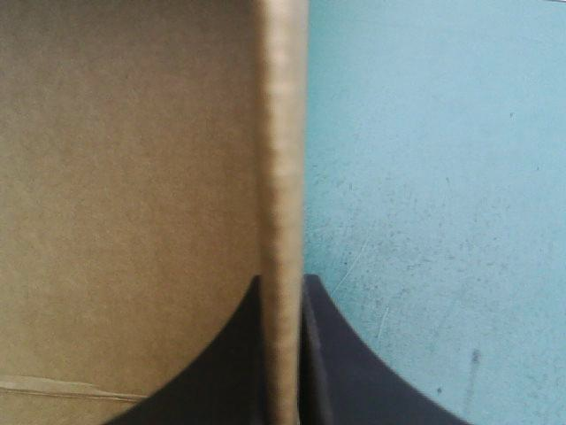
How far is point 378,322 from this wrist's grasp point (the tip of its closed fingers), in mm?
256

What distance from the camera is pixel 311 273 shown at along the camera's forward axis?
377 mm

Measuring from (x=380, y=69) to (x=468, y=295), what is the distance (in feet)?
0.756

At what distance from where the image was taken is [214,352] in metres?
0.080

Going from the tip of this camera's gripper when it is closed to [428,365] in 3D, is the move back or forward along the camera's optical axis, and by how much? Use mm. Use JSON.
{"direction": "forward", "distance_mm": 217}

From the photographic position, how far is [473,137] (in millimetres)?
402

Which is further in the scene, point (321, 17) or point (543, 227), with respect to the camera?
point (321, 17)

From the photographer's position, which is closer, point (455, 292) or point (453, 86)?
point (455, 292)

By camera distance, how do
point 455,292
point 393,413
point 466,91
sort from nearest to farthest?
point 393,413 → point 455,292 → point 466,91

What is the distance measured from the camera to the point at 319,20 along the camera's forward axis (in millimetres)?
477

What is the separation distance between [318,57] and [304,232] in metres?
0.192

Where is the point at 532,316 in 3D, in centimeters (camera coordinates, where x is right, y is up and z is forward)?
(19.4, -9.6, 34.2)

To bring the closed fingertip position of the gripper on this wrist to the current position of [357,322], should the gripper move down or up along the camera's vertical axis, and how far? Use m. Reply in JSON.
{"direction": "down", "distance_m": 0.074}

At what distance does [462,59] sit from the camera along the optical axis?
43.3 cm

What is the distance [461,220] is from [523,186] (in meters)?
0.062

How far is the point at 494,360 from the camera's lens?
33.4 centimetres

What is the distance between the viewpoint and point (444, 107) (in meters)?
0.417

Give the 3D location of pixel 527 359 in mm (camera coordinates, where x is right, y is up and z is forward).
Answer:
(185, -126, 331)

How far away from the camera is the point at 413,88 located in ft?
1.409

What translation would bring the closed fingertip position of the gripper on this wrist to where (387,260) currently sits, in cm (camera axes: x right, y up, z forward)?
(8.9, -2.6, 25.0)

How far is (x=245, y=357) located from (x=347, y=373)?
18 millimetres

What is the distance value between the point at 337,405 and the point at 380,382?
0.012 meters

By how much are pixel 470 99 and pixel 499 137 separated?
0.150ft

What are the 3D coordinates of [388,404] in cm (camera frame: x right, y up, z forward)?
(1.6, -3.1, 6.5)

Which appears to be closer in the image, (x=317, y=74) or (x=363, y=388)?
(x=363, y=388)

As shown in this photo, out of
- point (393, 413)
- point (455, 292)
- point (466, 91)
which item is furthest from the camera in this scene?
point (466, 91)

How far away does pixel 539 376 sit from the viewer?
0.326 metres
